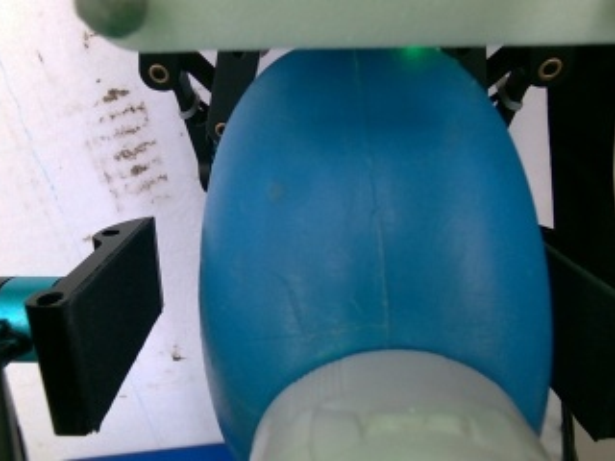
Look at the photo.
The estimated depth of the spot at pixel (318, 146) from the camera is 0.061 meters.
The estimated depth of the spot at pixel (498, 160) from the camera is 0.062 meters.
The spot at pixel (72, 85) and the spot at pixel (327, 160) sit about 0.238 meters from each other.
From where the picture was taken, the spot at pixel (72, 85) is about 0.238 meters away.
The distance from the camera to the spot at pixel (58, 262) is 0.273 meters.
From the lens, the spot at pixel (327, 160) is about 0.061 meters away.
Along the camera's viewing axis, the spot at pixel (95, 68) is 0.235 meters out.
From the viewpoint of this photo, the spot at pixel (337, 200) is 0.060 meters away.
